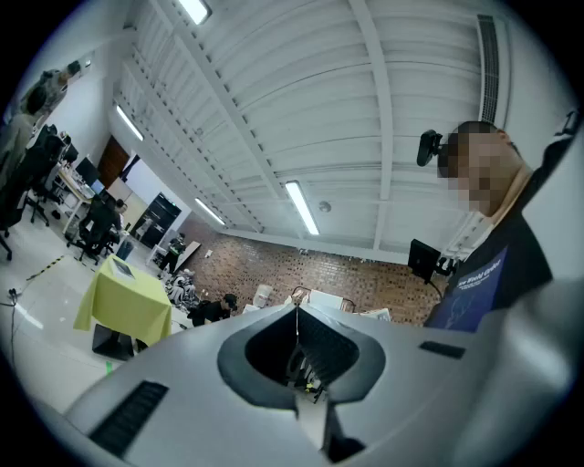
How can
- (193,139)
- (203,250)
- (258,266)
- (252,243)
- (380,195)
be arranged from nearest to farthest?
(380,195), (193,139), (258,266), (252,243), (203,250)

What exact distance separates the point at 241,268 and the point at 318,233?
243.7 cm

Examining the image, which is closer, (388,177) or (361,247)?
(388,177)

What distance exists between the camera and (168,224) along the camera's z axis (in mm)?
7017

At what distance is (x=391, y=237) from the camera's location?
241.7cm

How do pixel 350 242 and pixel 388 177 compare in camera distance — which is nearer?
pixel 388 177

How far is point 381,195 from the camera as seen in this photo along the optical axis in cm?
160.1

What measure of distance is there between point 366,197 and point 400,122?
1.150m

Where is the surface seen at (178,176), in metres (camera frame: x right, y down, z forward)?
(-3.452, -1.718, 3.194)

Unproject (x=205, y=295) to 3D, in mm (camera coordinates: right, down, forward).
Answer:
(-2670, 1829, 3518)

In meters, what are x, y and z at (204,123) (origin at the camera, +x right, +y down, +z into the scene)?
(-1.521, -1.877, 1.708)

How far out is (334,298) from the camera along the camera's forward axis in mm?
2015

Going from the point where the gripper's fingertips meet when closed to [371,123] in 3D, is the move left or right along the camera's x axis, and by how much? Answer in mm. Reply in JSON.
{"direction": "right", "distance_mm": 822}

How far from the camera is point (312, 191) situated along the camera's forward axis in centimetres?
230.1

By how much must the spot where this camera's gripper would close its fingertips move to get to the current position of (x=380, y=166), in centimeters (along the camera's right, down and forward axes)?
(107.9, -92.2, 138.4)

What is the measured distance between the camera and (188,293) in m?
3.234

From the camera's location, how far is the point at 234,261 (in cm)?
389.8

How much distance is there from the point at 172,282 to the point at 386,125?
5.953 m

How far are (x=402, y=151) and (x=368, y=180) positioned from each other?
0.591 metres

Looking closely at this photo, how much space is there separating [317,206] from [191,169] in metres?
3.432

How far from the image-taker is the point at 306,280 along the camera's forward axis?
2.794 m

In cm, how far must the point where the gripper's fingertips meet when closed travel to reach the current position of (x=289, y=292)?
289.7

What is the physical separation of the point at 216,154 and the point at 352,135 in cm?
244.2

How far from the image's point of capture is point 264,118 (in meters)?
1.477

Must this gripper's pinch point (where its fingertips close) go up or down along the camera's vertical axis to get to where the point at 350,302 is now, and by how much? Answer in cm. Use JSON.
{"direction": "down", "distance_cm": 115.0}

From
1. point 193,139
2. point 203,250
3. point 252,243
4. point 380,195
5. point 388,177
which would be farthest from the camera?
point 203,250

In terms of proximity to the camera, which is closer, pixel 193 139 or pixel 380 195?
pixel 380 195
